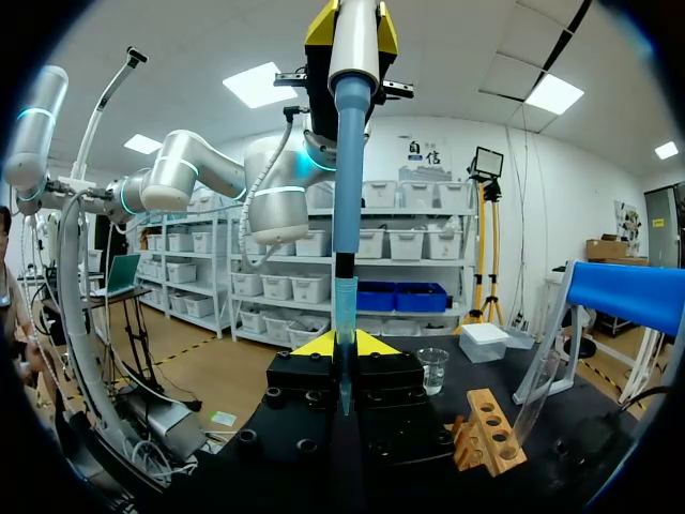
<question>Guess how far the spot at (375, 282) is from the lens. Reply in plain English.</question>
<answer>Approximately 2.33 m.</answer>
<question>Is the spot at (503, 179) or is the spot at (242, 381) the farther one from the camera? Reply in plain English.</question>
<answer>The spot at (503, 179) is further away.</answer>
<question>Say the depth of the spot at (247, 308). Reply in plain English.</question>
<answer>Close to 2.41 m.</answer>
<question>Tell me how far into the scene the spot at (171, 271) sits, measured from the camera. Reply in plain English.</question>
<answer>That's 2.39 m.</answer>
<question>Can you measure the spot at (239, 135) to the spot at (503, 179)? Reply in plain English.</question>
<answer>About 3.53 m.</answer>
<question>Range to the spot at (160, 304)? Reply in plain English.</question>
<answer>Estimated at 2.54 m.</answer>
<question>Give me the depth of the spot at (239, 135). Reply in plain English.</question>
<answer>The camera is 2.69 m from the spot at (239, 135).</answer>
